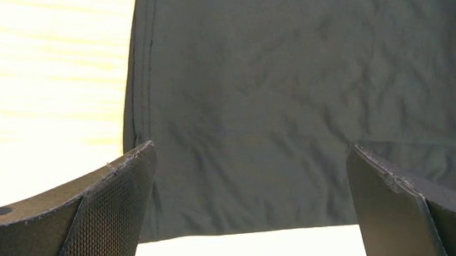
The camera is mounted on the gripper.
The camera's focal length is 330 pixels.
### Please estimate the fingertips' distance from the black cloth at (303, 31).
24.7 cm

